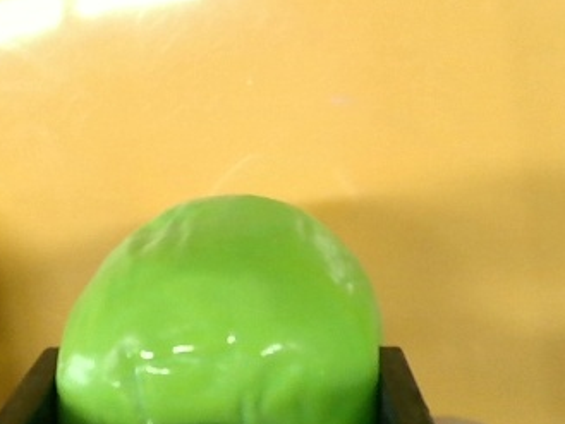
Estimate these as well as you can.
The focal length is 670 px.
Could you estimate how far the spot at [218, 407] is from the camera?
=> 12.6 cm.
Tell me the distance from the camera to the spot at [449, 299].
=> 22.1 cm.
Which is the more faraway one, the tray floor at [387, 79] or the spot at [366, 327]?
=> The tray floor at [387, 79].
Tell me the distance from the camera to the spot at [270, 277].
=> 13.5 cm.
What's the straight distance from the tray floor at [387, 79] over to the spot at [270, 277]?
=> 9.8 cm.
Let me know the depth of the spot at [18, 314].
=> 23.3 cm.
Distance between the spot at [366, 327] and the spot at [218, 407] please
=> 3.6 cm.
